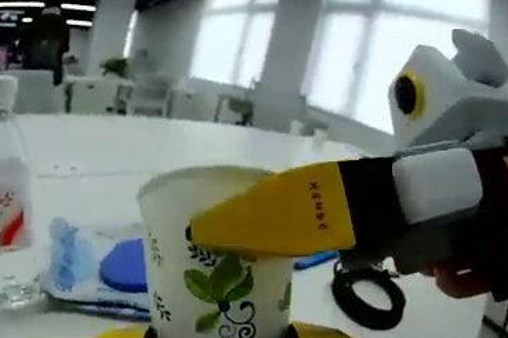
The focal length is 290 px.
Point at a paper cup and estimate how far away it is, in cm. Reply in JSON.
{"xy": [220, 305], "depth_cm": 9.0}
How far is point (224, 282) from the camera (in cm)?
9.1
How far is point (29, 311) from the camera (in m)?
0.195
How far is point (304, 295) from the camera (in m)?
0.295
